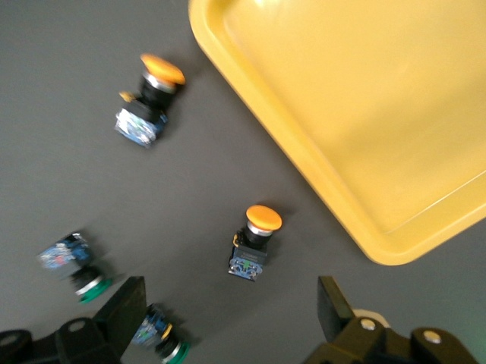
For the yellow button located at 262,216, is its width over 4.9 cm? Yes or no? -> No.
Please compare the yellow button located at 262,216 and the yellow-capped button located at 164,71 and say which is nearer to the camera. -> yellow-capped button
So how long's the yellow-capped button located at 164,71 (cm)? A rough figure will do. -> 4
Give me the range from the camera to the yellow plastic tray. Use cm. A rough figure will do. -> 27
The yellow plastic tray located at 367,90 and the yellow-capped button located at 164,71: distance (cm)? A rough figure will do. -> 19
